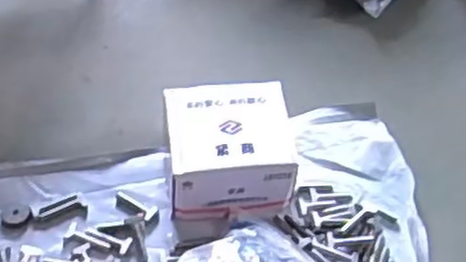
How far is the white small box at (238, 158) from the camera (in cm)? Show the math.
Edge pixels: (230, 83), (230, 216)
Physical span ≈ 16.0 cm
Span in pixels = 216 − 83 = 133 px
Focal length ≈ 710 px
Distance from the camera = focal length × physical span / span in pixels = 710 × 16.0 / 133 = 85.4 cm
